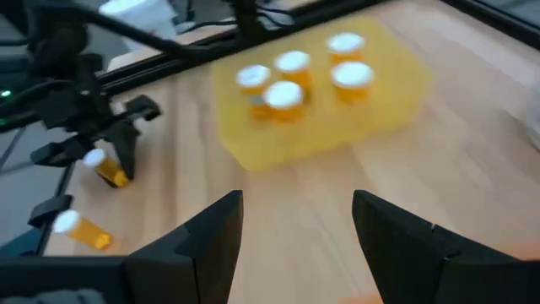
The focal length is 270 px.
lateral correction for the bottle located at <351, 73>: right: 8.7 cm
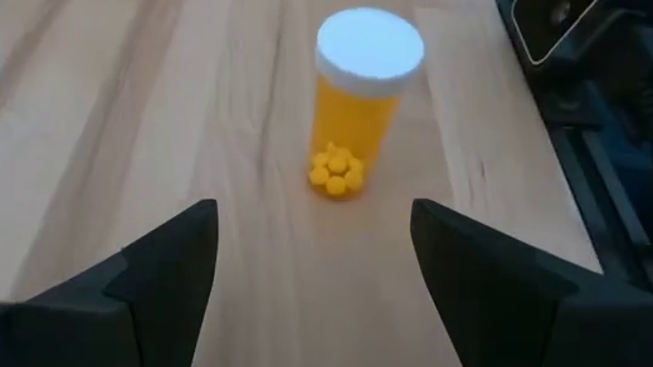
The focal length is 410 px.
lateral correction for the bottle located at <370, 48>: right: 1.2 cm
